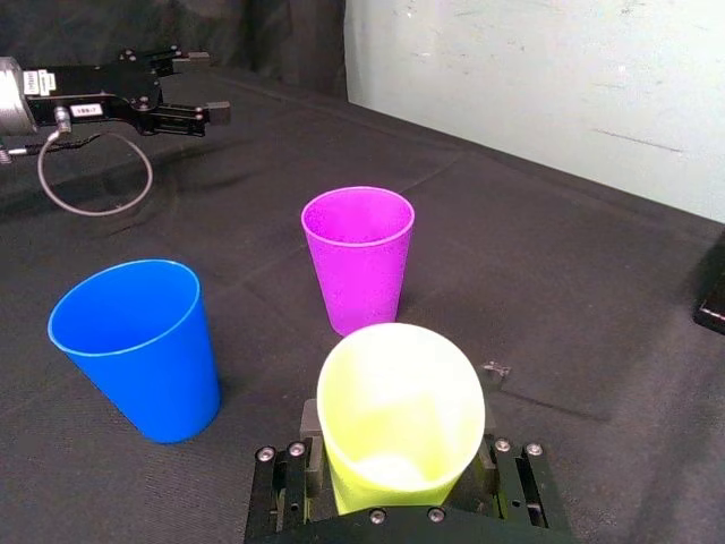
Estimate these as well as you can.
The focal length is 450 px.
Q: Actual length of the blue cup at pixel [143, 345], please. Use inches.
A: 3.5
Q: I'd like to know the width of the blue cup at pixel [143, 345]. Use inches.
A: 2.3
Q: Tell me the distance between the blue cup at pixel [143, 345] and the purple cup at pixel [358, 254]. Use inches.
A: 4.2
